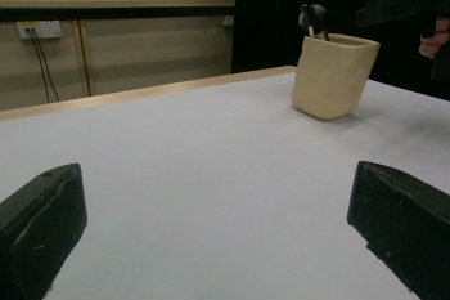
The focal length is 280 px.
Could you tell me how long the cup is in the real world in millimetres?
136 mm.
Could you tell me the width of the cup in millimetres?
97 mm.
